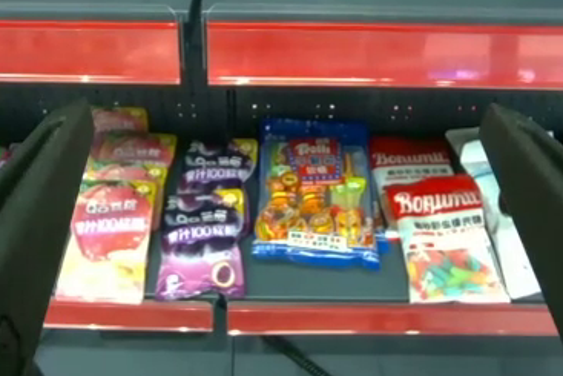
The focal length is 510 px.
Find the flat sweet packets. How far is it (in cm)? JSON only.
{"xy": [316, 218], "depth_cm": 64.6}
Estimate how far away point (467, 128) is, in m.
0.785
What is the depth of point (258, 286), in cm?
61.4
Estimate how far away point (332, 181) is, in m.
0.685
